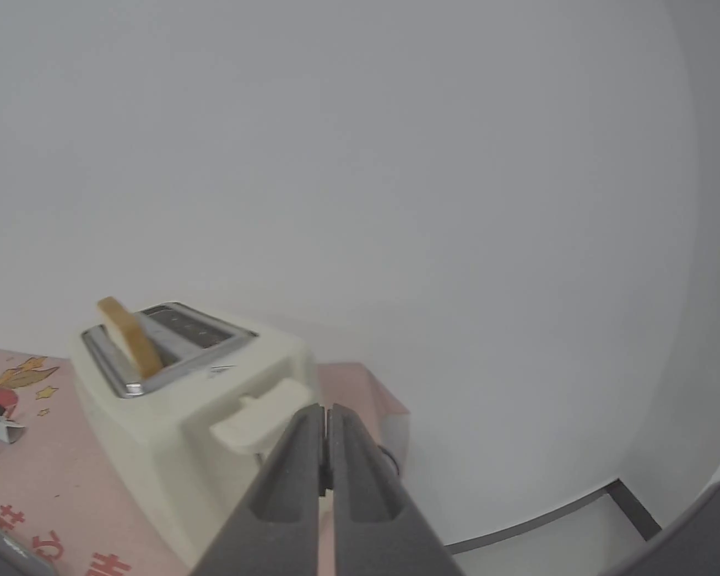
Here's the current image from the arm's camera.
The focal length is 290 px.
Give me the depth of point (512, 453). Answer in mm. Approximately 507 mm.
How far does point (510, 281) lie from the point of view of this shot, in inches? It's 15.8 in away.
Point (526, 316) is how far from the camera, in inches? Estimated at 16.5 in.
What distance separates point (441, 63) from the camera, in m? Roughly 0.309 m from the viewpoint.
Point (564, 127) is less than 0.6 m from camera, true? Yes.
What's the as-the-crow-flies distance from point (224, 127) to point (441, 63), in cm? Estimated: 30.1 cm.
